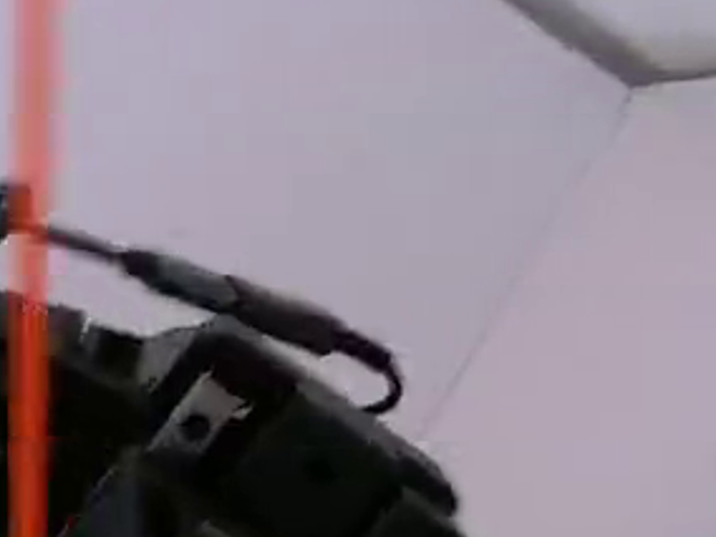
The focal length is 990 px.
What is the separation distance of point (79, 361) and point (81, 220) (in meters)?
0.659

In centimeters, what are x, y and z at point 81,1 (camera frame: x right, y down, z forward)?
(-22.7, -21.9, 81.1)

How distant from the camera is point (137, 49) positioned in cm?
82.6

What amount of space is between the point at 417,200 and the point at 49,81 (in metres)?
0.335

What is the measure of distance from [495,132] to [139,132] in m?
0.315

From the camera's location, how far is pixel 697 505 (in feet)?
1.919

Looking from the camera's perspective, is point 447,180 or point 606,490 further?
point 447,180

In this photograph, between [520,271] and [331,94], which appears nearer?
[331,94]

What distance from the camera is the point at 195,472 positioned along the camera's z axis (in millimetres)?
191

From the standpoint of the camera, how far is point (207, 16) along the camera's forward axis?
2.754 feet

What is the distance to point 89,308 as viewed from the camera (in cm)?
82.6

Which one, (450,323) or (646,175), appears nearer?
(646,175)

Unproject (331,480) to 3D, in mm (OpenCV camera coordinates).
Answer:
(-5, 41, 191)

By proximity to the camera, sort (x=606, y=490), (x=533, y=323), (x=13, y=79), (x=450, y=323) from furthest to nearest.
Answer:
(x=450, y=323), (x=533, y=323), (x=13, y=79), (x=606, y=490)

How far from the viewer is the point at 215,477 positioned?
190mm

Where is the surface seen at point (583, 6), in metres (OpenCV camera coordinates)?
(0.190, -0.223, 0.914)

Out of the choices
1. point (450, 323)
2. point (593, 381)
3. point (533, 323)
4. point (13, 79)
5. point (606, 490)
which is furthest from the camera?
point (450, 323)

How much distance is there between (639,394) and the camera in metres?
0.691

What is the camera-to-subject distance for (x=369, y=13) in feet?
2.875

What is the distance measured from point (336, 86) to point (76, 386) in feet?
2.313

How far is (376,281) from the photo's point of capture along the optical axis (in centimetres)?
90.4

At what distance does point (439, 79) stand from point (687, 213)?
248 mm

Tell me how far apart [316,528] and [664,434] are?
0.496 meters
